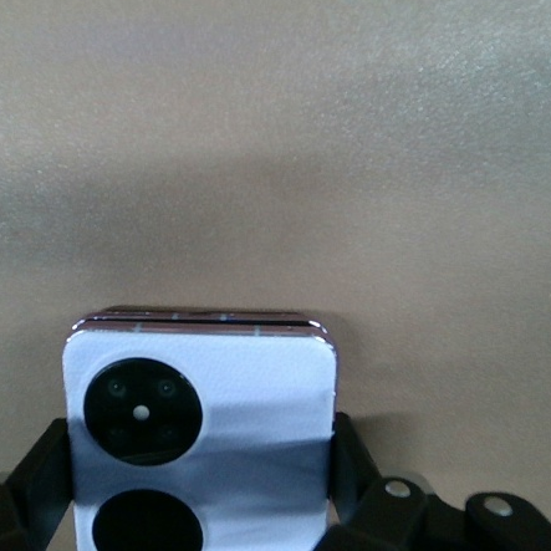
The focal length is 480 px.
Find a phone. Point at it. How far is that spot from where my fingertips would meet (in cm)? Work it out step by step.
Where the fingertips would meet: pixel (202, 429), depth ≈ 16.4 cm
Phone: pixel (202, 408), depth ≈ 13.0 cm
Forward = object depth − fingertip depth = 13.0 − 16.4 = -3.4 cm
Right of the fingertips ≈ 0.2 cm
Down from the fingertips ≈ -1.8 cm
Straight-line distance = √(forward² + right² + down²) = √((-3.4)² + 0.2² + (-1.8)²) = 3.9 cm
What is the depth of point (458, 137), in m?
0.125
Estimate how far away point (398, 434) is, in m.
0.143
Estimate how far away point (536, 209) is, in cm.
12.7
